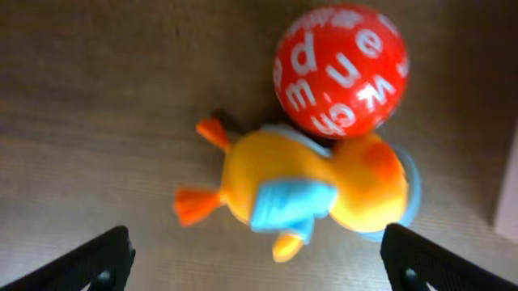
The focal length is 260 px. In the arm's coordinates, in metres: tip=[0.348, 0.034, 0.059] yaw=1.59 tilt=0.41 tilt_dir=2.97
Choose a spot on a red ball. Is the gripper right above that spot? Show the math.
Red ball: pixel (341, 65)
Spot straight below the gripper: (253, 220)
Offset right in the picture ~ 0.033 m
Offset up in the picture ~ 0.064 m
Picture right, in the arm's axes = (cos(yaw), sin(yaw)) = (cos(1.59), sin(1.59)) = (-0.019, 1.000)
Picture up, in the arm's axes = (-sin(yaw), cos(yaw)) = (-1.000, -0.019)
Move = offset right * picture right + offset up * picture up = 0.033 * (-0.019, 1.000) + 0.064 * (-1.000, -0.019) = (-0.065, 0.032) m
Target = tip + move = (0.348, 0.034) + (-0.065, 0.032) = (0.283, 0.066) m
Distance to move = sqrt((-0.065)**2 + 0.032**2) = 0.072 m
Lined up (within 0.02 m)? 0.072 >= 0.02, so no
